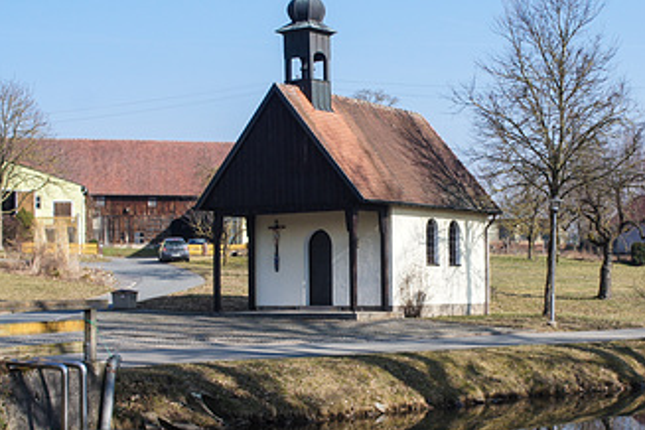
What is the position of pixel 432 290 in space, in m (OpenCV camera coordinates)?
(2.93, 2.01, 29.84)

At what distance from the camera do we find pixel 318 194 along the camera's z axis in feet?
93.2

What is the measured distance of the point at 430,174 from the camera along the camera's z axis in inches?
1224

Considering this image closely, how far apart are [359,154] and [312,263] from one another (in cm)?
313

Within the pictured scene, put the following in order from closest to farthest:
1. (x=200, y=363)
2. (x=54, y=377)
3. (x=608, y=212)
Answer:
(x=54, y=377) < (x=200, y=363) < (x=608, y=212)

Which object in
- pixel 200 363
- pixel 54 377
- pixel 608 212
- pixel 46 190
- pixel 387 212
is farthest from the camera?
pixel 46 190

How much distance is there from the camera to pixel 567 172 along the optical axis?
30.9 m

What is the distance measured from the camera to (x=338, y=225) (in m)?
29.4

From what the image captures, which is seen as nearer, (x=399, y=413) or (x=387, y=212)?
(x=399, y=413)

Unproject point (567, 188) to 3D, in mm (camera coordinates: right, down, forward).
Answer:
(6702, -746, 30619)

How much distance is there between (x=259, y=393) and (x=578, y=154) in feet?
57.3

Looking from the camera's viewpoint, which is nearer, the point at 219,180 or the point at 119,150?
the point at 219,180

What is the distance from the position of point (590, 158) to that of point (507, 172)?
2308 mm

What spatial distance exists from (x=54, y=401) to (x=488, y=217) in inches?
826

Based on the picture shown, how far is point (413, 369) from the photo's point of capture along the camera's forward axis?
56.7 ft

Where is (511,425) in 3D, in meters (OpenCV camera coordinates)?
(2.60, 2.89, 15.27)

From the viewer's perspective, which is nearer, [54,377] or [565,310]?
[54,377]

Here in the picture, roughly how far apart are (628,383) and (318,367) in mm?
5808

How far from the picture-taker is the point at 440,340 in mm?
22536

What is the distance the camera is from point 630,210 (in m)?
37.5

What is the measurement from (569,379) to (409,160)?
13.3 m

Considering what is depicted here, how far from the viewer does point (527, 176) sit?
3087 centimetres

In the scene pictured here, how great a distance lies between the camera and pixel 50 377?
13023mm
